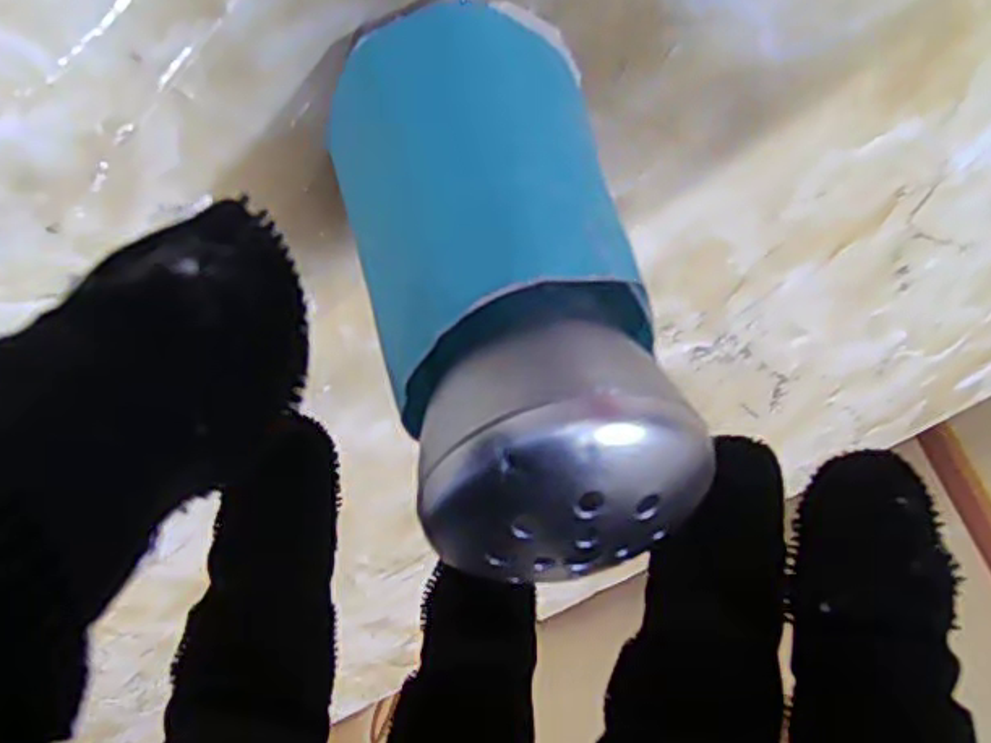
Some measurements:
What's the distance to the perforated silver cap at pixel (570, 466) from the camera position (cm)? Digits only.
10.5

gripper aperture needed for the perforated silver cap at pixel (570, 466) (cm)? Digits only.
3.4

